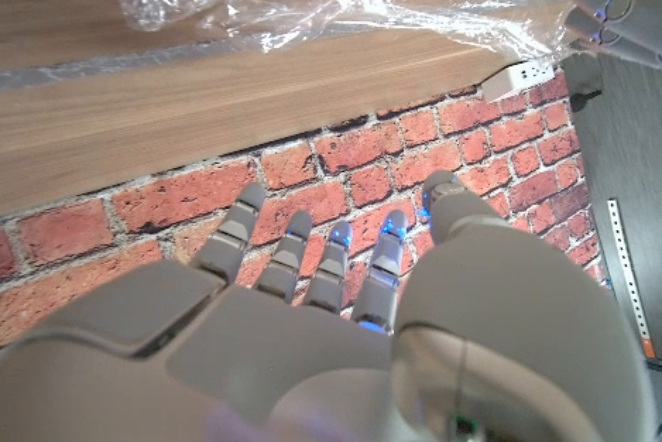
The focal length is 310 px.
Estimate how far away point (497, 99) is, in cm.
66.6
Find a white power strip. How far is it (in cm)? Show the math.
Location: (525, 74)
Edges: (482, 91), (551, 65)
Size in pixels = √((551 - 482)² + (91 - 65)²) = 74 px
Physical size ≈ 15.4 cm
Depth = focal length · physical size / size in pixels = 310 · 15.4 / 74 = 64.5 cm
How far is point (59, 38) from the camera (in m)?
0.16
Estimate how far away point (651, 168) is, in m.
1.52
